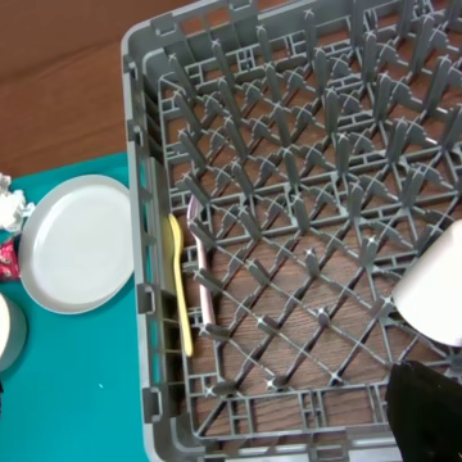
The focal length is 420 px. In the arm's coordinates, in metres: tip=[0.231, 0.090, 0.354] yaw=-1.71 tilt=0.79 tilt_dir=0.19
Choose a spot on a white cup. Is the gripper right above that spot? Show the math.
White cup: at (454, 289)
Going straight down, the gripper lands at: (301, 367)
Error right in the picture ≈ 0.126 m
Error up in the picture ≈ 0.059 m
Picture right, in the arm's axes = (cos(yaw), sin(yaw)) = (cos(-1.71), sin(-1.71)) = (-0.139, -0.990)
Picture up, in the arm's axes = (-sin(yaw), cos(yaw)) = (0.990, -0.139)
Move = error right * picture right + error up * picture up = 0.126 * (-0.139, -0.990) + 0.059 * (0.990, -0.139) = (0.041, -0.133) m
Target = tip + move = (0.231, 0.090) + (0.041, -0.133) = (0.272, -0.043) m
Length of the move = sqrt(0.041^2 + (-0.133)^2) = 0.139 m
Lined up (within 0.02 m)? 0.139 >= 0.02, so no
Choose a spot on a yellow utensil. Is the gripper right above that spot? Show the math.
Yellow utensil: at (172, 218)
Going straight down, the gripper lands at: (301, 367)
Error right in the picture ≈ -0.132 m
Error up in the picture ≈ 0.161 m
Picture right, in the arm's axes = (cos(yaw), sin(yaw)) = (cos(-1.71), sin(-1.71)) = (-0.139, -0.990)
Picture up, in the arm's axes = (-sin(yaw), cos(yaw)) = (0.990, -0.139)
Move = error right * picture right + error up * picture up = -0.132 * (-0.139, -0.990) + 0.161 * (0.990, -0.139) = (0.178, 0.108) m
Target = tip + move = (0.231, 0.090) + (0.178, 0.108) = (0.409, 0.198) m
Length of the move = sqrt(0.178^2 + 0.108^2) = 0.208 m
Lined up (within 0.02 m)? 0.208 >= 0.02, so no
